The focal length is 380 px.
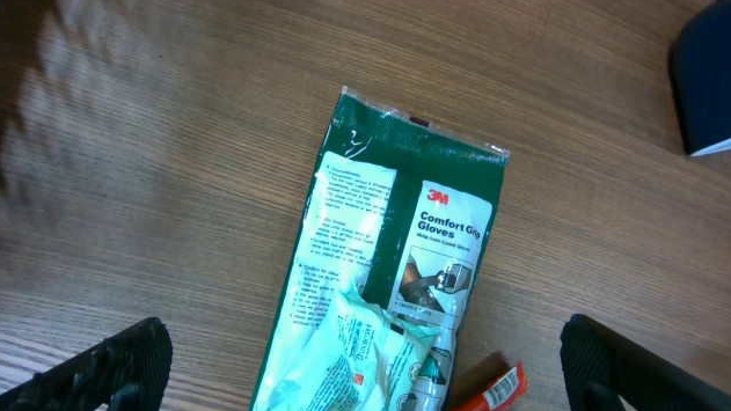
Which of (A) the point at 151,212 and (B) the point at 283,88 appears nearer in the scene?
(A) the point at 151,212

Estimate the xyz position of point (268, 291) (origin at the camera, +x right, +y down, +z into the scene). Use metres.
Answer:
(-0.065, 0.057, 0.252)

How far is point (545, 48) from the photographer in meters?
0.31

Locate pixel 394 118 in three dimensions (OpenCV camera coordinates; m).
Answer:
(0.021, -0.062, 0.268)

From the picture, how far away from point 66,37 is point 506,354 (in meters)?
0.37

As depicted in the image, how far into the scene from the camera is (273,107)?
0.26 m

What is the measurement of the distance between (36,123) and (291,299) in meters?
0.19

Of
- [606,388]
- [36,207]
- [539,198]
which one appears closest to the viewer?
[606,388]

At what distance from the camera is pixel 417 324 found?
0.25 m

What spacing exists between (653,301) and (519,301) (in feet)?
0.41

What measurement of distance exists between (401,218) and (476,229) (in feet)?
0.19

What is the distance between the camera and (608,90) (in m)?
0.32

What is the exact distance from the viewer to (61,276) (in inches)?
9.05

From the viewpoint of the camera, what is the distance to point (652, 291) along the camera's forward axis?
12.21 inches

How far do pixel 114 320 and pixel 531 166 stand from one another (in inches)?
12.33

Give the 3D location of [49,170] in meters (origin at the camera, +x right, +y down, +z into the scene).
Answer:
(-0.197, -0.022, 0.233)

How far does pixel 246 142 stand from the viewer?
0.26 m

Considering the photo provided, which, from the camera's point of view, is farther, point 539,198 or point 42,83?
point 539,198

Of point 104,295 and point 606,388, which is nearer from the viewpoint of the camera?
point 606,388

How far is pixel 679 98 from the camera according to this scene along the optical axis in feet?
1.07

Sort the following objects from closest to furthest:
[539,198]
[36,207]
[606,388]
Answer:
[606,388] → [36,207] → [539,198]

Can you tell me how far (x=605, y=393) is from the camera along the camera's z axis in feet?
0.25

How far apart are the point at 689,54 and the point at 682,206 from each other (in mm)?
128
